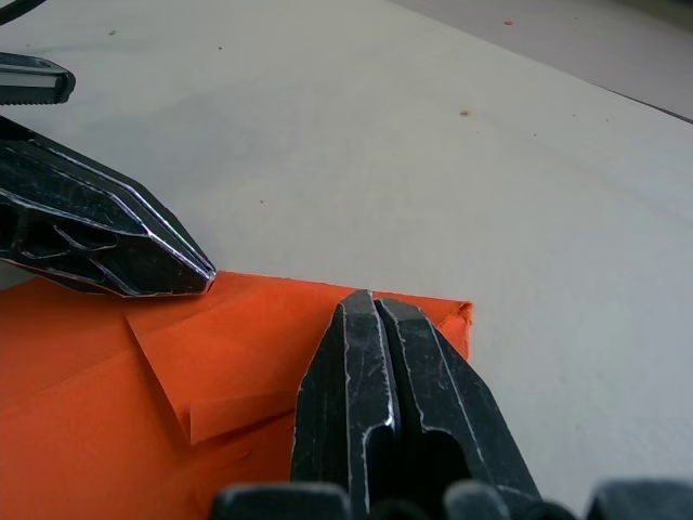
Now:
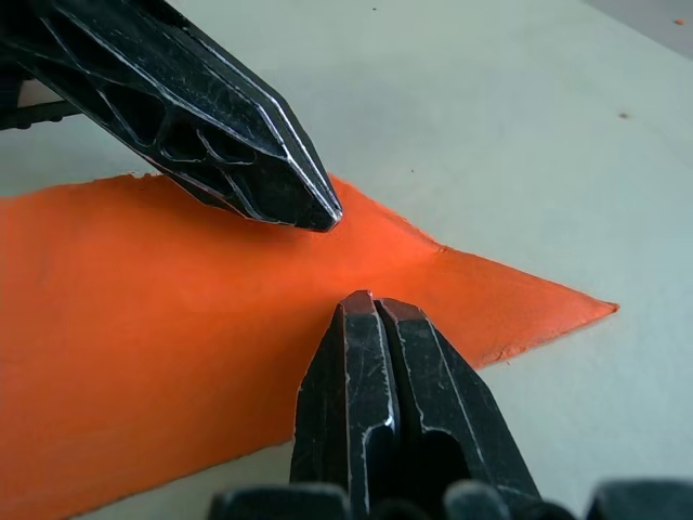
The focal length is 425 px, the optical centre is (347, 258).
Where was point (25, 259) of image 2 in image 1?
out of view
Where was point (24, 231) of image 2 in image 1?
out of view
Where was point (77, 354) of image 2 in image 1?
out of view
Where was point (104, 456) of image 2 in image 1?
out of view
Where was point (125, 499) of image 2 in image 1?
out of view
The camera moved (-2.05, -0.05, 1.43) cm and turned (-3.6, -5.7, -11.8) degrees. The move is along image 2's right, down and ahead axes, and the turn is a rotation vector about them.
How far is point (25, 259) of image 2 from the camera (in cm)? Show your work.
Same point in image 1: out of view, so can't triangulate
Depth by eye ≈ 10.0 cm
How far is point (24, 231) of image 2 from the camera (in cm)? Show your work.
Same point in image 1: out of view, so can't triangulate
Depth by eye ≈ 10.2 cm
